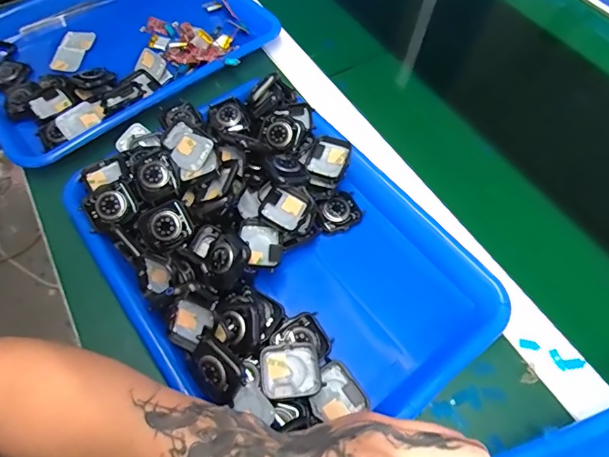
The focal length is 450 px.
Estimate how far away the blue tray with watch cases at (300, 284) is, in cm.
38.4
